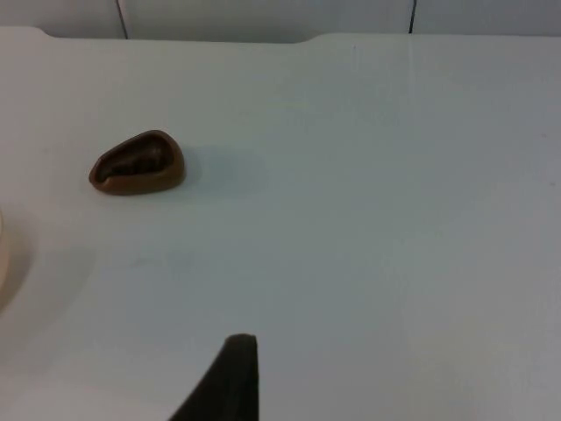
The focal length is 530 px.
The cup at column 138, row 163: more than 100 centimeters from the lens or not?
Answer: nope
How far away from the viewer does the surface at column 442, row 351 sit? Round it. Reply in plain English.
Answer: In camera coordinates, the surface at column 442, row 351 has a depth of 42 centimeters.
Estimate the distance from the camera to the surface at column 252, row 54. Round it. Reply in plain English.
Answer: The depth at the surface at column 252, row 54 is 71 centimeters.
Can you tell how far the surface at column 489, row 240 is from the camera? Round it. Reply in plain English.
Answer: The surface at column 489, row 240 lies at roughly 49 centimeters from the camera.
